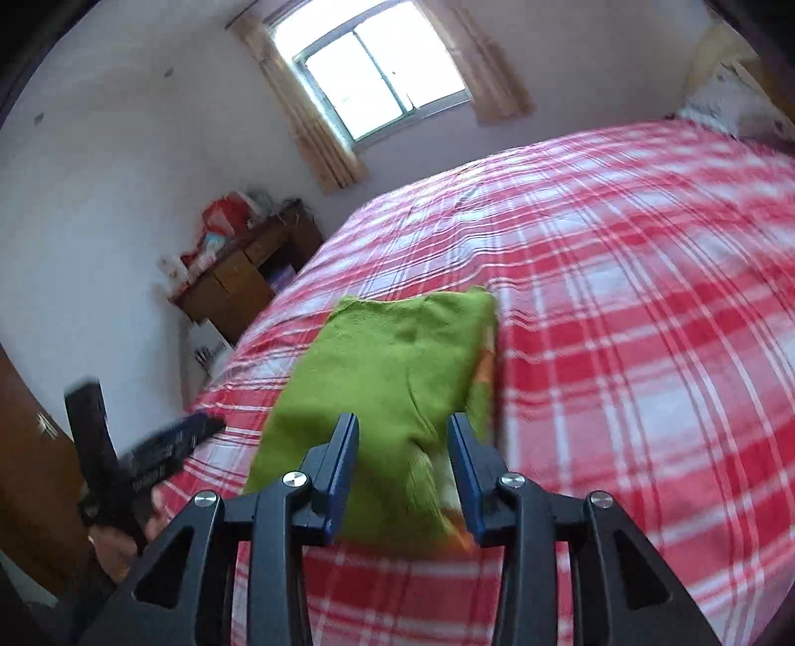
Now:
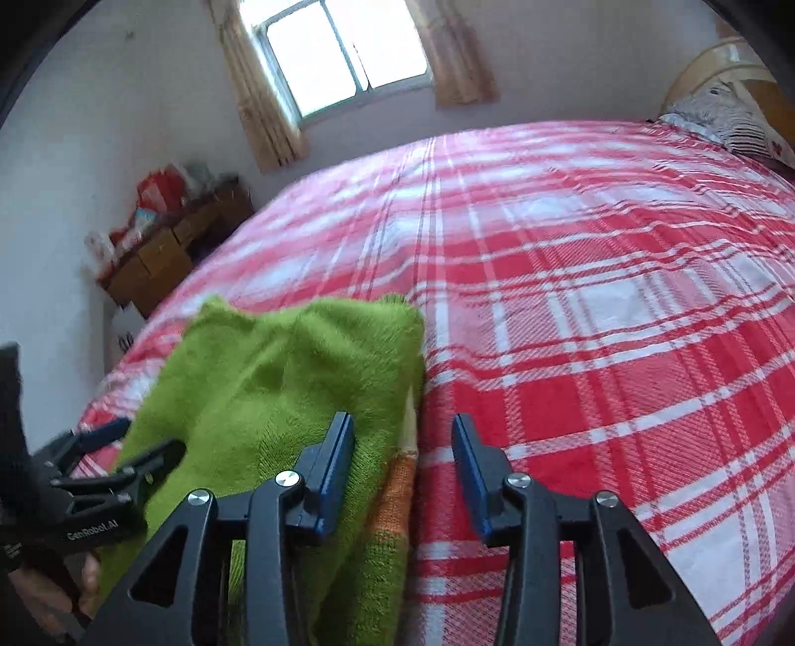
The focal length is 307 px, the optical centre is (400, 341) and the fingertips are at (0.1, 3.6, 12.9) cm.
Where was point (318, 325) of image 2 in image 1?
[437, 308]
